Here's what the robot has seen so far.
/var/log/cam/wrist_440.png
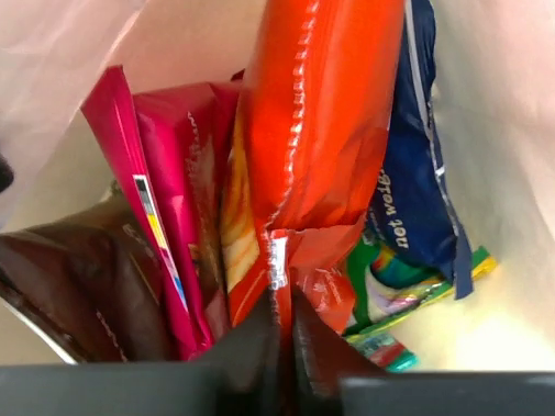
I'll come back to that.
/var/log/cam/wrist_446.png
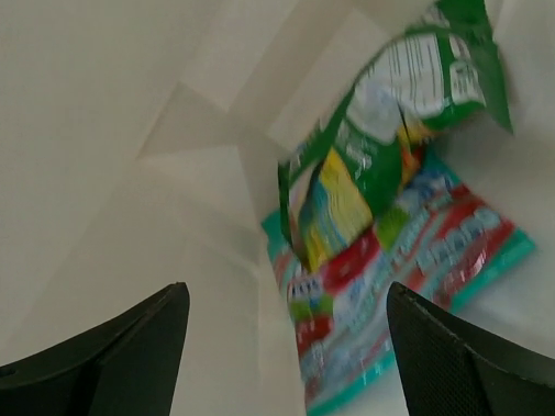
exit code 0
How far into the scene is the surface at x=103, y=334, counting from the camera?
The surface at x=103, y=334 sits 3.9 inches from the camera.
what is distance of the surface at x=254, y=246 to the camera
The distance from the camera to the surface at x=254, y=246 is 14.8 inches.
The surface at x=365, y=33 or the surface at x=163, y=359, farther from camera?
Between the surface at x=365, y=33 and the surface at x=163, y=359, the object deeper in the scene is the surface at x=365, y=33.
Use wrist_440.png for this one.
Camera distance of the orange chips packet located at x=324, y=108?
The range from the camera to the orange chips packet located at x=324, y=108 is 4.0 inches.
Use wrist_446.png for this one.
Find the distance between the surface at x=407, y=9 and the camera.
Looking through the camera, the surface at x=407, y=9 is about 11.7 inches away.
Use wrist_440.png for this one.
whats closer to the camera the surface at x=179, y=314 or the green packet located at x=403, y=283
Of the surface at x=179, y=314 and the green packet located at x=403, y=283, nearest the camera position is the surface at x=179, y=314.
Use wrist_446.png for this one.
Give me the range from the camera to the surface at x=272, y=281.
Seen from the camera, the surface at x=272, y=281 lies at a depth of 13.8 inches.
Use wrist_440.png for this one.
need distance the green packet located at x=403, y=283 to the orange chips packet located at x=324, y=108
The 3D distance between the green packet located at x=403, y=283 and the orange chips packet located at x=324, y=108 comes to 7.1 inches.
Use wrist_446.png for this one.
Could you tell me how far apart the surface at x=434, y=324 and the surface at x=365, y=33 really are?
From the surface at x=434, y=324 to the surface at x=365, y=33 it is 10.7 inches.
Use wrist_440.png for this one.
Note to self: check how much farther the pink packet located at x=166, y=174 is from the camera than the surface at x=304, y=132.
The offset in depth of the pink packet located at x=166, y=174 relative to the surface at x=304, y=132 is 0.9 inches.
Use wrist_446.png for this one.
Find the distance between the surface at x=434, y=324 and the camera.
Looking through the camera, the surface at x=434, y=324 is about 4.0 inches away.
